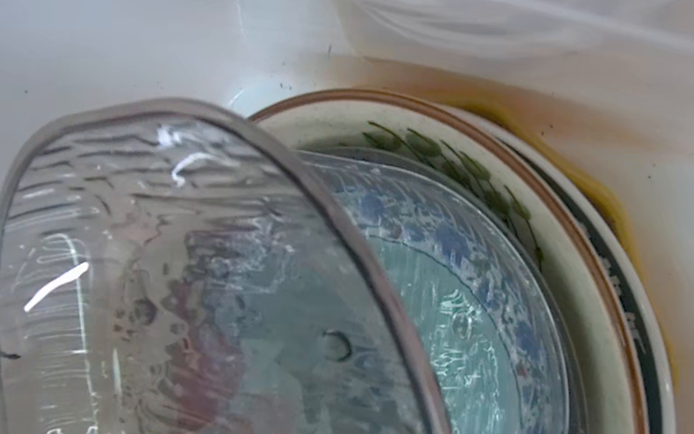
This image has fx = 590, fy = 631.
Q1. Between the spot at pixel x=156, y=233 and the stacked plates @ x=596, y=390, how far is it?
1. 4.3 inches
2. 8.3 inches
3. 2.2 inches
A1. 1.

Q2. Estimate depth: the stacked plates @ x=596, y=390.
1. 9.5 inches
2. 5.2 inches
A2. 2.

Q3. what is distance of the spot at pixel x=156, y=233 to the camera
1. 17.9 inches
2. 5.7 inches
3. 10.1 inches
4. 3.2 inches
A3. 2.

Q4. what is distance of the spot at pixel x=575, y=373 to the camera
1. 2.5 inches
2. 1.1 inches
3. 11.6 inches
4. 5.3 inches
A4. 4.

Q5. how far away is the spot at pixel x=421, y=286 from the spot at pixel x=180, y=218
1. 1.4 inches
2. 2.3 inches
3. 0.8 inches
A5. 2.

Q6. Depth comparison between the spot at pixel x=90, y=380 and the spot at pixel x=571, y=258: which is farther?
1. the spot at pixel x=90, y=380
2. the spot at pixel x=571, y=258
A6. 1.

